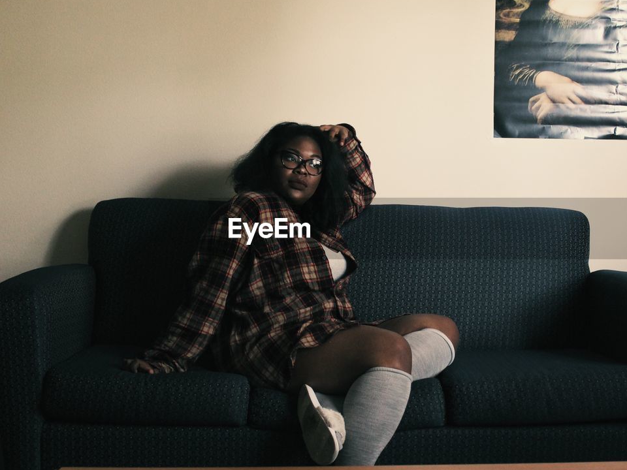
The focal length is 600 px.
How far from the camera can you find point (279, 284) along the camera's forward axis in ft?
5.40

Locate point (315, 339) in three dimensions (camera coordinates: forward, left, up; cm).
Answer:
(153, -1, -27)

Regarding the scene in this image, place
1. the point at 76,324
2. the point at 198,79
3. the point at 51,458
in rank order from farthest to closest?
the point at 198,79, the point at 76,324, the point at 51,458

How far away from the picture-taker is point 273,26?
2169 mm

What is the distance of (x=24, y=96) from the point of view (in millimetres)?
2174

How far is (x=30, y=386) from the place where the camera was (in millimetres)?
1500

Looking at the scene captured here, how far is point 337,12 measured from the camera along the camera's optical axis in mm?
2171

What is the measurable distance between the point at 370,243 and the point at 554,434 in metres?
0.80

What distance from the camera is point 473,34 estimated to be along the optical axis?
2.17 m

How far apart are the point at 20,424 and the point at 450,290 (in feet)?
4.21

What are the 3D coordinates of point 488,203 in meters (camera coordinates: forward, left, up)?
(2.23, -0.66, 0.12)

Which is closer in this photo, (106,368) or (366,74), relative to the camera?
(106,368)

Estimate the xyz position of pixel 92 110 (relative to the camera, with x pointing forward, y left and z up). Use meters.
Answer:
(2.18, 0.80, 0.45)

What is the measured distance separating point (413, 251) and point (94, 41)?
1.36 meters

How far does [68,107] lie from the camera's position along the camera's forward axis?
2181 millimetres

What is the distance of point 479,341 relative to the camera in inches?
75.2

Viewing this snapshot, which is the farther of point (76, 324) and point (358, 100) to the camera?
point (358, 100)

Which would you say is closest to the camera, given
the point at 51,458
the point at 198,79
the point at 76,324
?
the point at 51,458

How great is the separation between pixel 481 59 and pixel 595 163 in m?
0.58

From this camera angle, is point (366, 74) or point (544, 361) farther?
point (366, 74)

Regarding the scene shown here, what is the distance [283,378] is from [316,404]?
20 cm

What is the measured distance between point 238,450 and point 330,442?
342 millimetres

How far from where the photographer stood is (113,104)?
86.1 inches
